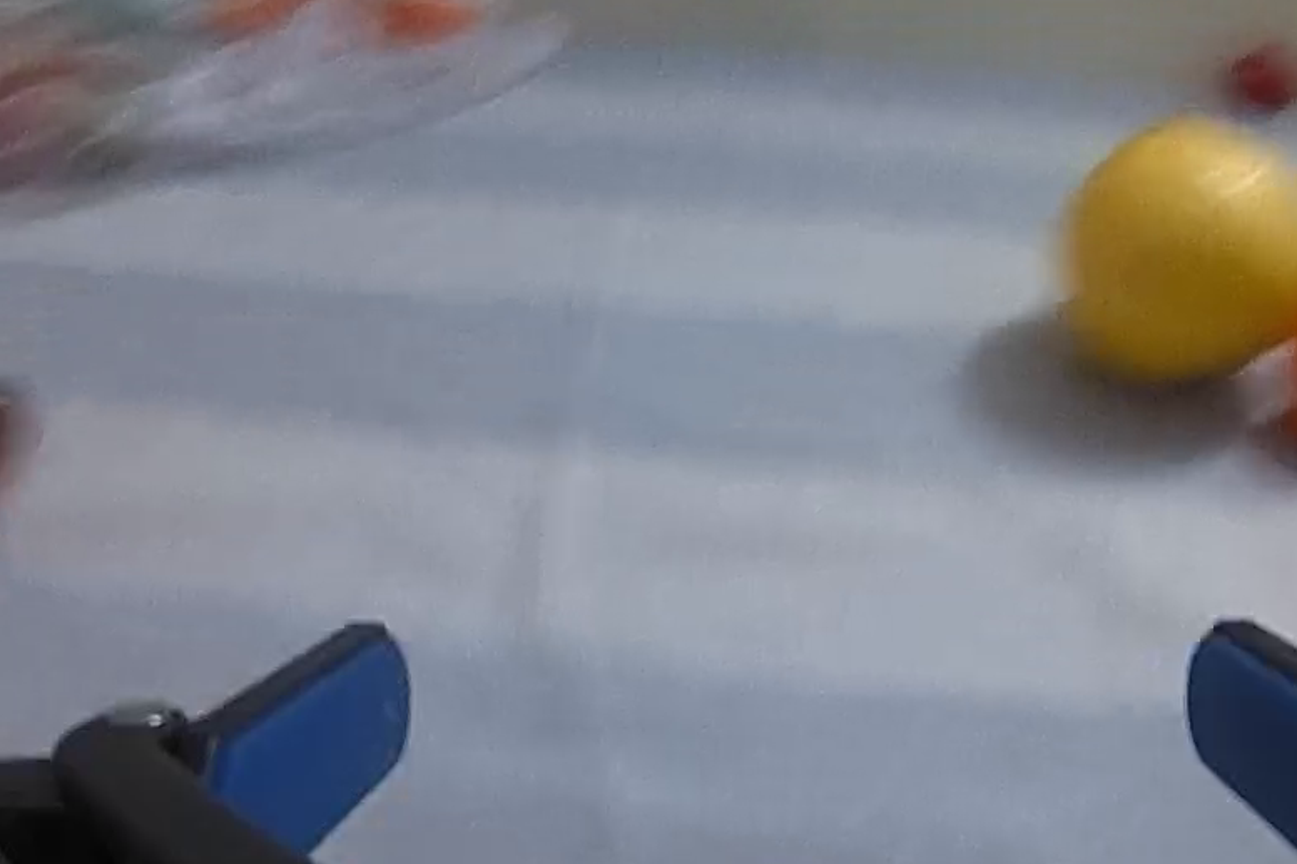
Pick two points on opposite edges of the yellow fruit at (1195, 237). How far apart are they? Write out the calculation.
Actual size: about 6.3 cm
Endpoints: (1195, 117), (1195, 378)
Size in pixels = 378 - 117 = 261 px
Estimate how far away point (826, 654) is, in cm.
22.3
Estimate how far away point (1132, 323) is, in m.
0.277
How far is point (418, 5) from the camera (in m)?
0.451
